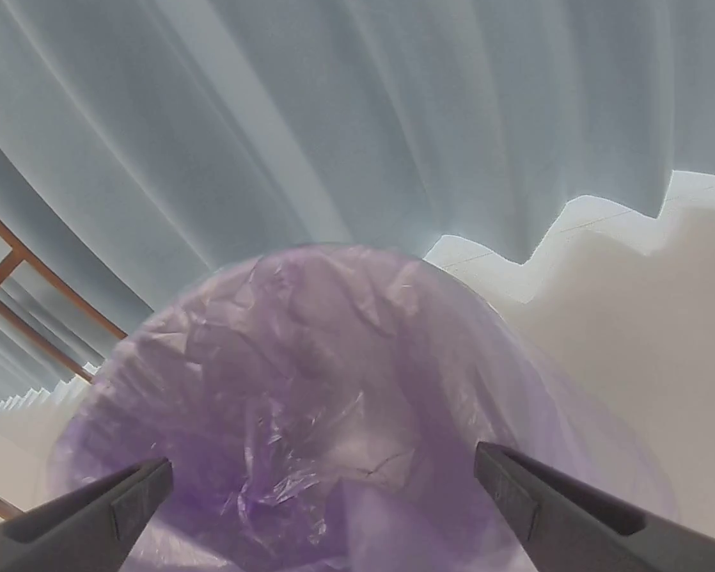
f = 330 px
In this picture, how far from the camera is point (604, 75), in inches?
about 11.6in

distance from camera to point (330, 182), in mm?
about 352mm

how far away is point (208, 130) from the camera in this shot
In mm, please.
about 375mm

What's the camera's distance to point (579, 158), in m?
about 0.399m

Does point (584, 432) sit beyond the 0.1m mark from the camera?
yes

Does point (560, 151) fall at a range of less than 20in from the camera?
yes

